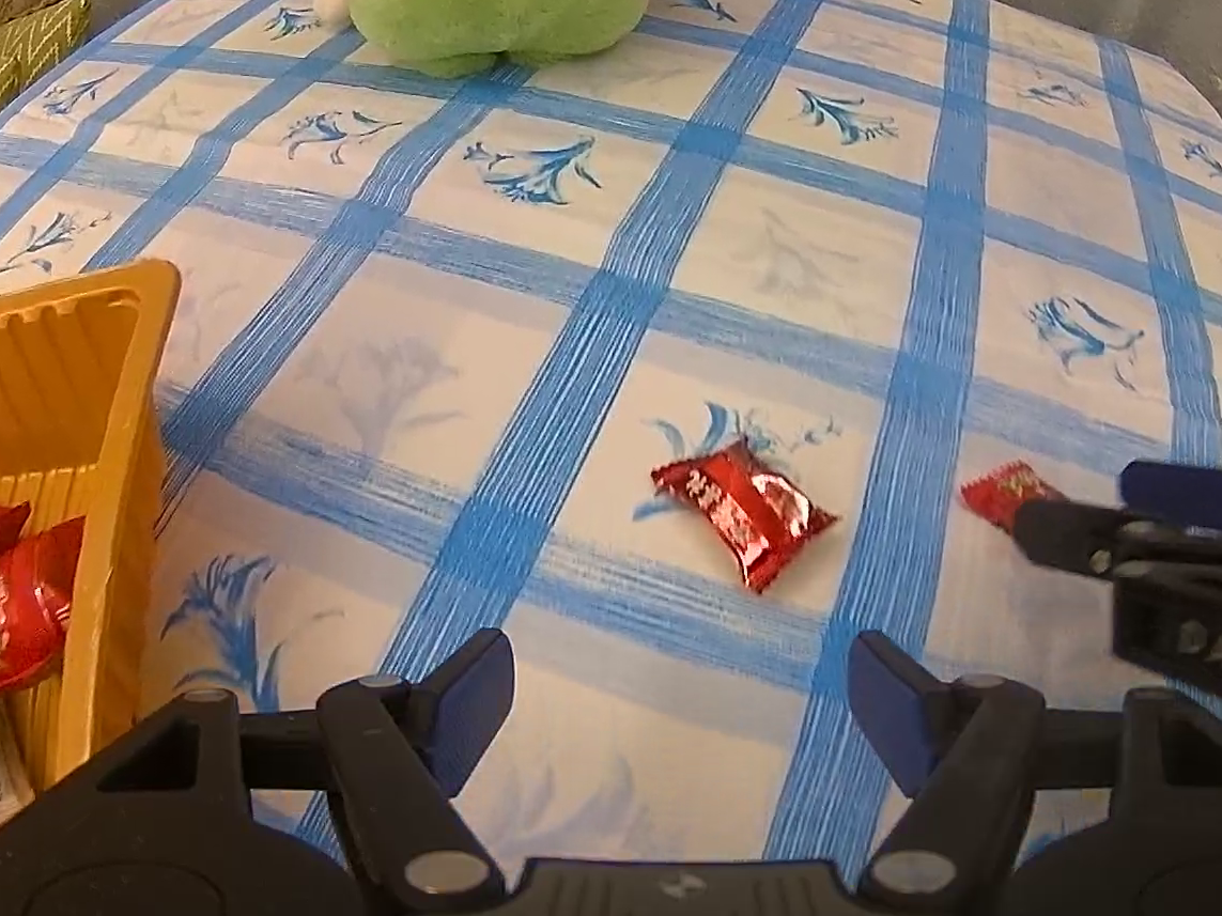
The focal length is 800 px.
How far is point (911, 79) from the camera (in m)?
0.415
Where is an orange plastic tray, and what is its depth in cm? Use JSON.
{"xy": [21, 393], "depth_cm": 20.5}
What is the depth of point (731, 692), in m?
0.213
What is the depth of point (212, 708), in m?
0.081
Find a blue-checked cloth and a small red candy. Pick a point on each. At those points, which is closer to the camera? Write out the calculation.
Blue-checked cloth: at (883, 224), depth ≈ 33.0 cm
Small red candy: at (753, 503), depth ≈ 23.3 cm
Depths: 23.3 < 33.0
Answer: small red candy
